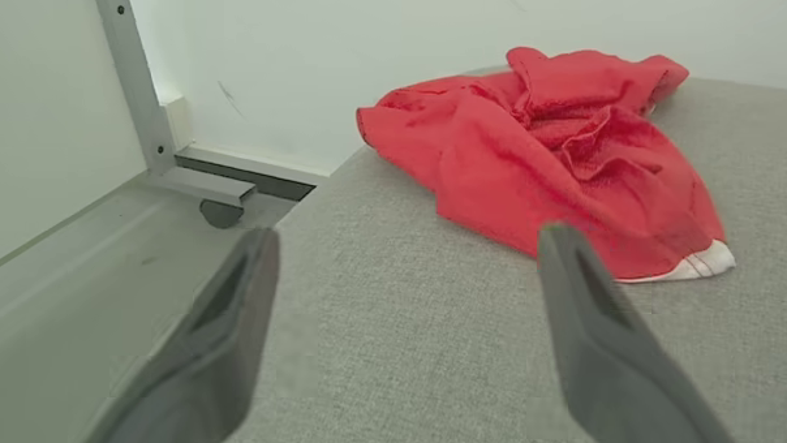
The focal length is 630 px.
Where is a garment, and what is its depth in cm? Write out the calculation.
Position in the image: (558, 154)
Endpoints: (380, 157), (695, 170)
Span in the image = sqrt((695 - 380)^2 + (170 - 157)^2) = 315 px
Actual span: about 18.7 cm
Distance from the camera = focal length * actual span / span in the image = 630 * 18.7 / 315 = 37.4 cm
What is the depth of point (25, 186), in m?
0.858
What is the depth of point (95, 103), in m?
0.921
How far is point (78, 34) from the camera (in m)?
0.869
